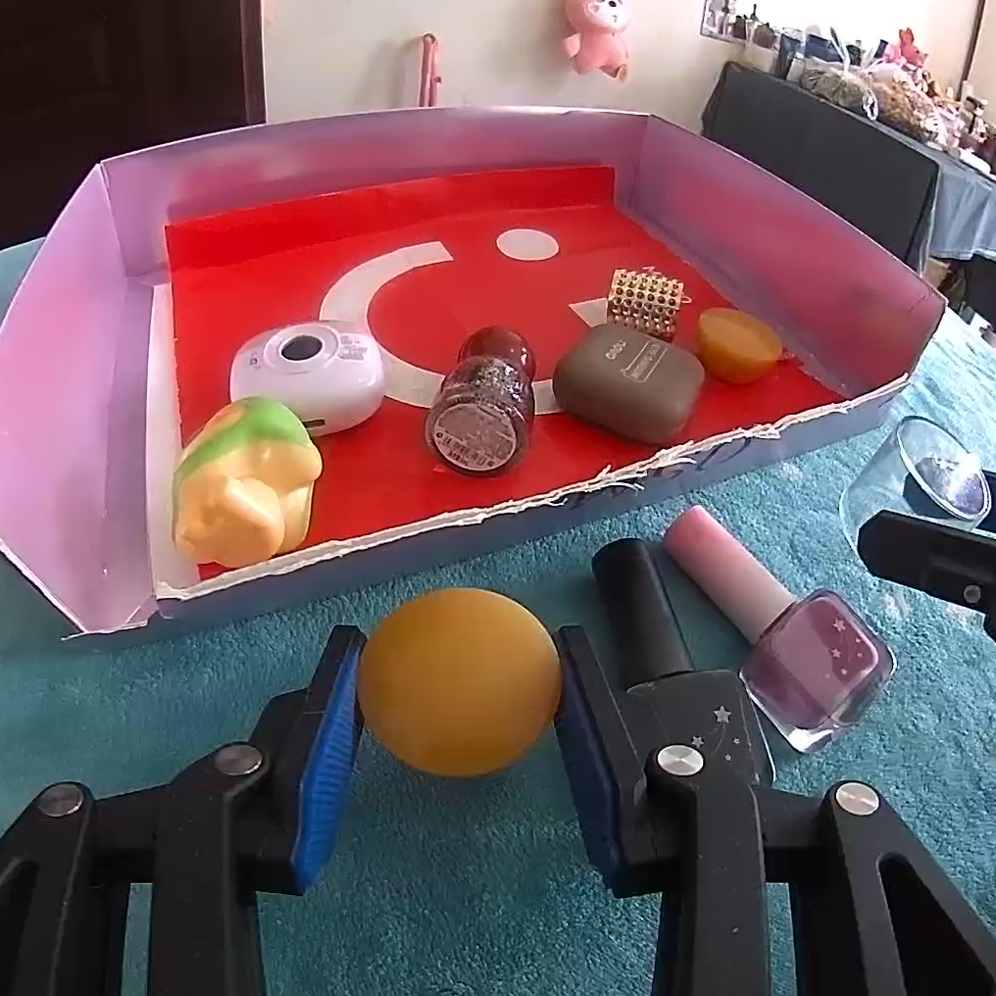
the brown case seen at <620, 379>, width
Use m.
0.046 m
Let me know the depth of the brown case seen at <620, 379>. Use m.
0.190 m
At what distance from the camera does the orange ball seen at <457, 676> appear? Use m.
0.103 m
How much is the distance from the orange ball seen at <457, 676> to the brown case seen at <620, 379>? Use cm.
12.3 cm
